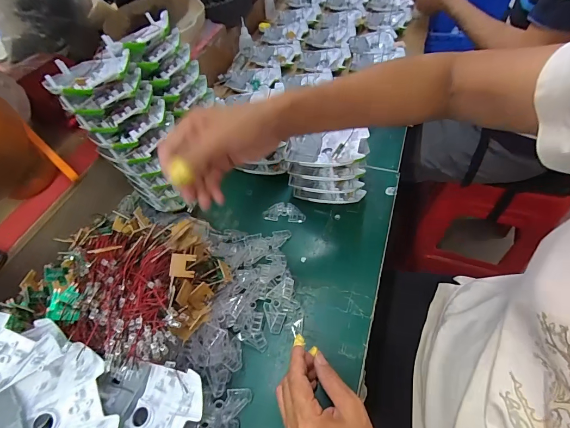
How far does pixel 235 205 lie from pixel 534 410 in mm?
438

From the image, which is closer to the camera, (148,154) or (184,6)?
(148,154)

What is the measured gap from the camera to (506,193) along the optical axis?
0.780 metres

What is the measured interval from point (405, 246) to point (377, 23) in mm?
650

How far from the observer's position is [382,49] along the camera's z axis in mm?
718

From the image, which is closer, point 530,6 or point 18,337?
point 18,337

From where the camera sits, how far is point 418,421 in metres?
0.436

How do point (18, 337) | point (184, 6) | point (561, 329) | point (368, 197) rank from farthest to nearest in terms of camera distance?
point (184, 6) > point (368, 197) > point (18, 337) > point (561, 329)

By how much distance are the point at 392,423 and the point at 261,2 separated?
98.7 centimetres

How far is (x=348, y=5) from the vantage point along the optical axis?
0.853 metres

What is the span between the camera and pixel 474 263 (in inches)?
38.85

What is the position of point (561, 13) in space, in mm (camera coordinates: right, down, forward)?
(427, -310, 492)

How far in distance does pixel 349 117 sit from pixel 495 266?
85.1cm

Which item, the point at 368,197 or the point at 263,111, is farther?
the point at 368,197

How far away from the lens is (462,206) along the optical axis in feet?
2.938

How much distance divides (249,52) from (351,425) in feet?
2.552

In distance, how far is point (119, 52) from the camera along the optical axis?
0.410 metres

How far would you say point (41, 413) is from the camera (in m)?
0.280

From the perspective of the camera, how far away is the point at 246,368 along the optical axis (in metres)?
0.367

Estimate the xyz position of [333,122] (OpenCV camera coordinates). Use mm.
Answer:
(52, -100, 346)

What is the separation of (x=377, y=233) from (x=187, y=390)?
0.369 m

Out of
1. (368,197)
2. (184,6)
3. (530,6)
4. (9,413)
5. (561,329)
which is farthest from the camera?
(184,6)

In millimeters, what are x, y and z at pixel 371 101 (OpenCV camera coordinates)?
(93, -122, 344)
